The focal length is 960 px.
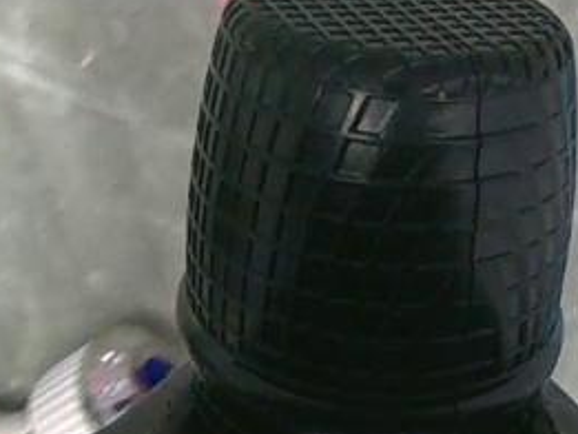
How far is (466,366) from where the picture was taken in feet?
0.340

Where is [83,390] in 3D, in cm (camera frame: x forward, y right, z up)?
(23.6, -4.8, -4.2)

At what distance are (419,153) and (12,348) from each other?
0.199 meters

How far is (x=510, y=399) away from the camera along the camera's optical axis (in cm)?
10.8

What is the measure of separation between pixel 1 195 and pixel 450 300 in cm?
16.6

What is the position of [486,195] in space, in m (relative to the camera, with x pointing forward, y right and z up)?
(0.097, 0.020, 0.002)

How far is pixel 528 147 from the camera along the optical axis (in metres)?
0.097

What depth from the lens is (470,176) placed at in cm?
9.6

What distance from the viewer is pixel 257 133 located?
100mm

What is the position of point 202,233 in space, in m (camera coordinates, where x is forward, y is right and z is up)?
(0.111, -0.009, -0.002)

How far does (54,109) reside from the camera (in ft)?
0.752

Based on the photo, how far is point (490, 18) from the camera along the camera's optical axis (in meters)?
0.103

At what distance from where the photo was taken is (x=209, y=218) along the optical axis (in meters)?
0.109

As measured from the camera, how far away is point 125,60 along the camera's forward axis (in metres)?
0.222
